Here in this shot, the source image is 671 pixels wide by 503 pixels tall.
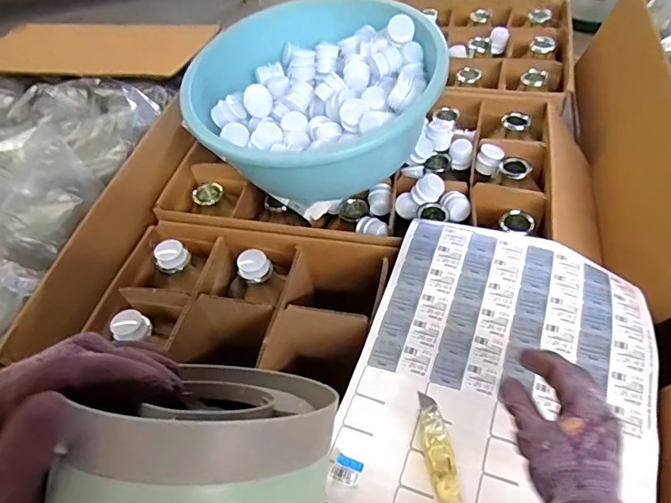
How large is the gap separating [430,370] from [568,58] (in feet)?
2.267

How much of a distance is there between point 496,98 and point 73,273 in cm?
70.9

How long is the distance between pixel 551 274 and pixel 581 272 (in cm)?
4.1

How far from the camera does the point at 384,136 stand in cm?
60.1

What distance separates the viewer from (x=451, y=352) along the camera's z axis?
1.770 feet

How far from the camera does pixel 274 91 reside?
0.763m

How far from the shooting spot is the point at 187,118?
0.662m

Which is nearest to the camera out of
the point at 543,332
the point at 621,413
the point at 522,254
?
the point at 621,413

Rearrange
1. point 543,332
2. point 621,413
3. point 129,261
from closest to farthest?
point 621,413, point 543,332, point 129,261

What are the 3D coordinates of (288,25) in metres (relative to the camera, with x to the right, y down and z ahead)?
(-0.074, -0.357, 0.786)

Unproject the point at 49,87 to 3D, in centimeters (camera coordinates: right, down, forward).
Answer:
(-49.7, -28.5, 88.5)

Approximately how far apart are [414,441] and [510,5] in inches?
38.58

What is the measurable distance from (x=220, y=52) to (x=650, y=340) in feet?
2.263

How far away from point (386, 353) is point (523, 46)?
73.4cm

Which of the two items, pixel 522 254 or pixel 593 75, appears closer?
pixel 522 254

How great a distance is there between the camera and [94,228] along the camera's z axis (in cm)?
66.8

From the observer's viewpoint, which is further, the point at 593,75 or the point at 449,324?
the point at 593,75

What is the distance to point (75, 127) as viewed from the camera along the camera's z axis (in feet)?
2.735

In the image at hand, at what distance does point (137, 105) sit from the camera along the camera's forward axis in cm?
78.6

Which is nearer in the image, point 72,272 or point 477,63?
point 72,272

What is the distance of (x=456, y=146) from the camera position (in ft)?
2.536

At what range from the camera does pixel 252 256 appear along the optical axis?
2.162 ft

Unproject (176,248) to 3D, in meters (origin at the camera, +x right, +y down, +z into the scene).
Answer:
(-0.220, -0.003, 0.689)
